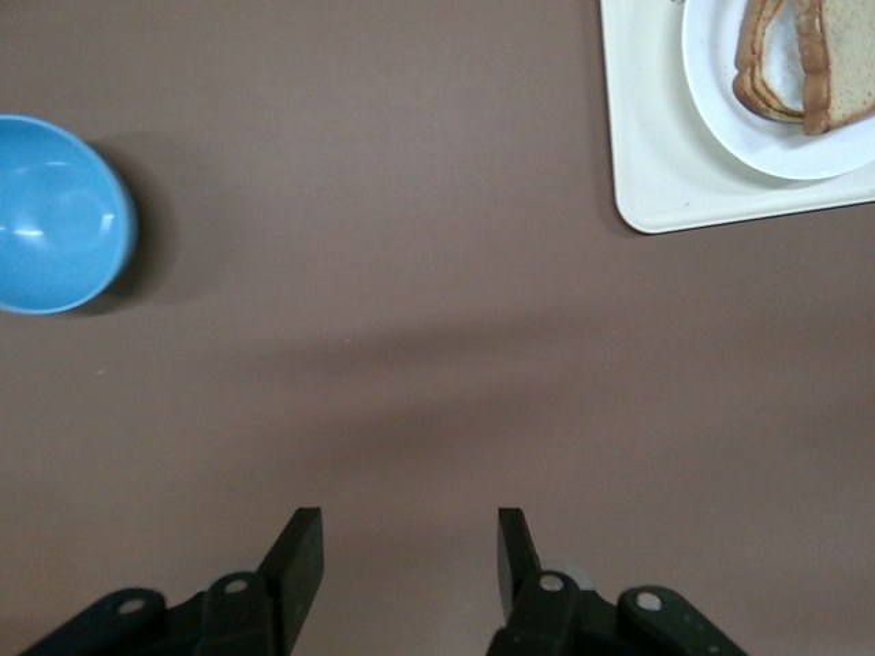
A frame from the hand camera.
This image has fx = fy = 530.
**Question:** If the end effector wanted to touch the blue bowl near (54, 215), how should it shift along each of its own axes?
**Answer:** Left 28.9 cm, up 13.2 cm and forward 25.3 cm

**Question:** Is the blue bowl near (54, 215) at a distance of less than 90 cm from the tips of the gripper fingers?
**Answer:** Yes

